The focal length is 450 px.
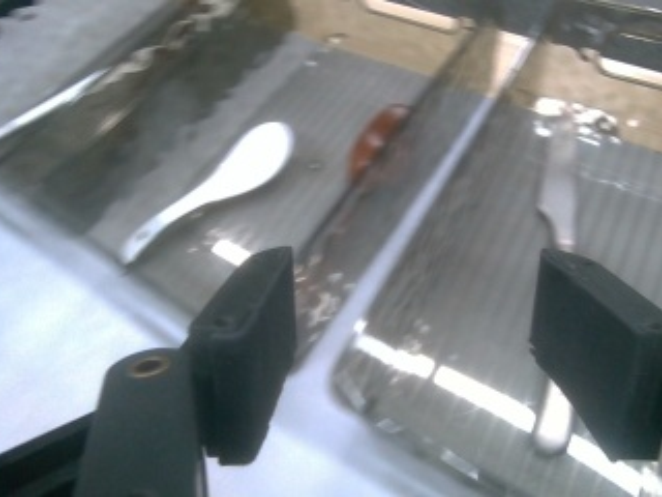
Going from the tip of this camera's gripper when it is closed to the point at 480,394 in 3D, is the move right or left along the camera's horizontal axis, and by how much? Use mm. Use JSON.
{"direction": "right", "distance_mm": 57}

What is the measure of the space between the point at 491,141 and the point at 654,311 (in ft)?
0.63

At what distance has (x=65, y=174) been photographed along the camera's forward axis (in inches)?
11.81

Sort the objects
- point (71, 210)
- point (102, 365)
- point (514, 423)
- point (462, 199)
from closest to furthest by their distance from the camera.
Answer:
point (514, 423) → point (462, 199) → point (102, 365) → point (71, 210)

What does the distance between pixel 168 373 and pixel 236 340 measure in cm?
1.0

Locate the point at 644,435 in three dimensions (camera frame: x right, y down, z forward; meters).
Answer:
(0.051, 0.030, 0.068)

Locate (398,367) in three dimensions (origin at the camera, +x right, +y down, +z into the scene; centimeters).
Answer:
(3.6, 6.3, 23.6)

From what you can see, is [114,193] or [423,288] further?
[114,193]

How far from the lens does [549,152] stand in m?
0.28

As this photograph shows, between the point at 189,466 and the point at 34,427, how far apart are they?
0.903ft

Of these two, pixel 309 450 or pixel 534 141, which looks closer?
pixel 309 450

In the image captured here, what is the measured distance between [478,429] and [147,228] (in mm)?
232

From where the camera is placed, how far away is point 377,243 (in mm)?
264

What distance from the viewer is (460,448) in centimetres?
21.2

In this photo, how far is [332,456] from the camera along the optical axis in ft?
0.74

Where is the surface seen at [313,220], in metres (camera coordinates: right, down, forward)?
(-0.011, -0.018, 0.294)

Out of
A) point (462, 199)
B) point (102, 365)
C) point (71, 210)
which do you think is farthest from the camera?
point (71, 210)

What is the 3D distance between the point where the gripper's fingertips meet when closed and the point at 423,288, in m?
0.13

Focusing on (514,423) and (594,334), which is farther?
(514,423)

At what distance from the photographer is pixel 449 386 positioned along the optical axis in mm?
227

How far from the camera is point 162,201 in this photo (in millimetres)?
322

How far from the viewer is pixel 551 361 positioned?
0.09 m

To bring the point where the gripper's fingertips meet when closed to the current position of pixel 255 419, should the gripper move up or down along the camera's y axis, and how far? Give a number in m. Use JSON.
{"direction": "down", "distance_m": 0.021}

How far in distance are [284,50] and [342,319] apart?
23.8cm

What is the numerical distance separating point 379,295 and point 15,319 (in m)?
0.26

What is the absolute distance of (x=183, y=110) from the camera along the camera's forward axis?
0.35 meters

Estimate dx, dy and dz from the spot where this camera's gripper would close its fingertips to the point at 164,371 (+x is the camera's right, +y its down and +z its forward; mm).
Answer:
(-43, 11, -44)
